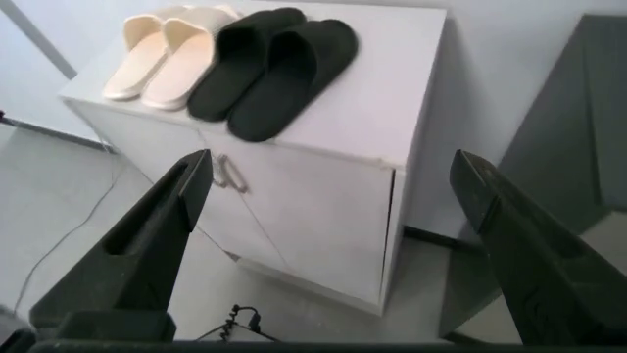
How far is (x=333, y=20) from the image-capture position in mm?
422

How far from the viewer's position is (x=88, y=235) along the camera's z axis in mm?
1057

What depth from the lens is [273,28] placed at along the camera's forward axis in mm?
398

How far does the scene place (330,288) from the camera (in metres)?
0.83

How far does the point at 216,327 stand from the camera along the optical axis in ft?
2.82

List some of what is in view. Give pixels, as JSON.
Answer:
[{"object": "handles", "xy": [230, 175]}]
